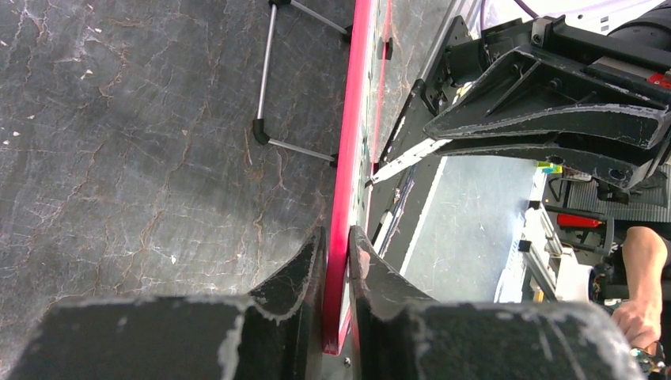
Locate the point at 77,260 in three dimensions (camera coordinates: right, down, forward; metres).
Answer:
(-0.184, 0.049, 0.237)

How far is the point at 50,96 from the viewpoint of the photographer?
22.6 centimetres

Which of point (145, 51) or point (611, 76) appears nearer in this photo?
point (611, 76)

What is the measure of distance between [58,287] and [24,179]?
7.5 centimetres

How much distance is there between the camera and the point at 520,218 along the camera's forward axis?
0.812m

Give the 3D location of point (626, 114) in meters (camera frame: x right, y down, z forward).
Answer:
(0.146, -0.039, 0.173)

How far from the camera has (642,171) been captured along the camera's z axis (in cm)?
19.2

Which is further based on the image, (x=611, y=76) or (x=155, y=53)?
(x=155, y=53)

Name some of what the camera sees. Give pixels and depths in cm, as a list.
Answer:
- whiteboard (348, 158): 11.3 cm

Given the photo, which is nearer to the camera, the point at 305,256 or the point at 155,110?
the point at 305,256

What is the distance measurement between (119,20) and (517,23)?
0.467 meters

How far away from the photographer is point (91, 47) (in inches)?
9.50

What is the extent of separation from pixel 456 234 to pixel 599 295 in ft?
2.118

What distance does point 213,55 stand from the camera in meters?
0.302

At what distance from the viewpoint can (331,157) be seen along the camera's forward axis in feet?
1.307

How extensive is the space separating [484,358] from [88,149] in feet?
0.946

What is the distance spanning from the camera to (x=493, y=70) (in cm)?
22.7

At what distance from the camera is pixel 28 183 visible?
21.9 cm
